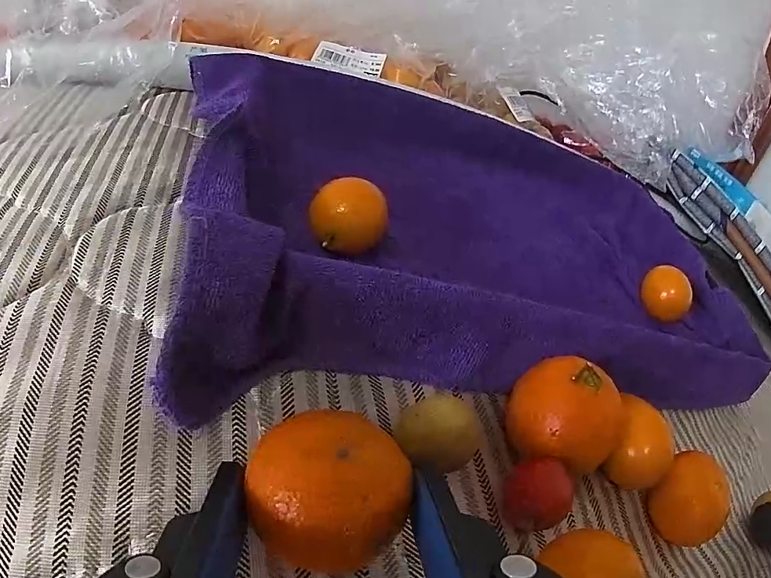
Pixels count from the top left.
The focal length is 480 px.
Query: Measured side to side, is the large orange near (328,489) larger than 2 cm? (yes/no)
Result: Yes.
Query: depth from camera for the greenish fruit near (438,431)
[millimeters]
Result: 134 mm.
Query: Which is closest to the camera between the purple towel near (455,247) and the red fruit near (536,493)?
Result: The red fruit.
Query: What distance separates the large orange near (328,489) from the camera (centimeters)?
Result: 10.1 cm.
